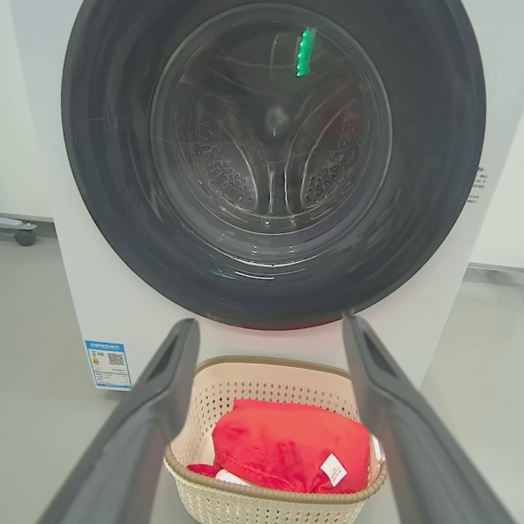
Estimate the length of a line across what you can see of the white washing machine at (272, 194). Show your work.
Physical span ≈ 60.3 cm
Endpoints: (49, 194), (490, 194)
Span in pixels = 490 - 49 = 441 px
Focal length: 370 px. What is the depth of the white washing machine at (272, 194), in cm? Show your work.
Distance = focal length × physical span / span in pixels = 370 × 60.3 / 441 = 50.6 cm
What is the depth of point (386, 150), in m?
0.452
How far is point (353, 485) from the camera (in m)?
0.422
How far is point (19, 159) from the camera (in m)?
0.968
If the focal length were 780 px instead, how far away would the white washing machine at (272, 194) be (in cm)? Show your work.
Distance = focal length × physical span / span in pixels = 780 × 60.3 / 441 = 106.7 cm
